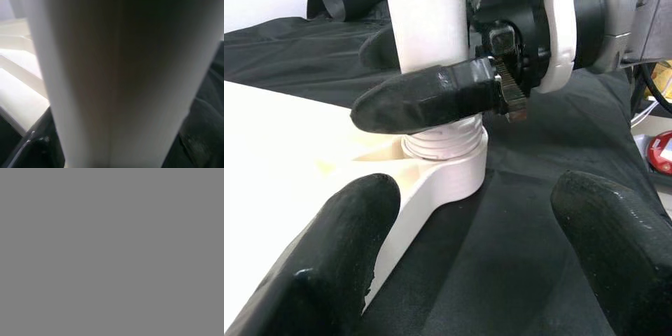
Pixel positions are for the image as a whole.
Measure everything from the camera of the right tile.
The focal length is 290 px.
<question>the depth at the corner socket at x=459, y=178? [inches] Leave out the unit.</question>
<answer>7.0</answer>
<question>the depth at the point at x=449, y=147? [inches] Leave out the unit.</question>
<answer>6.4</answer>
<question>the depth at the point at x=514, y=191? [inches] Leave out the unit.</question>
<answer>7.7</answer>
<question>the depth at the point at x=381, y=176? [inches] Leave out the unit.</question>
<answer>3.7</answer>
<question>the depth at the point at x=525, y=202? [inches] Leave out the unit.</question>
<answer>7.4</answer>
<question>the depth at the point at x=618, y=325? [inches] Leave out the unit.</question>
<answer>2.7</answer>
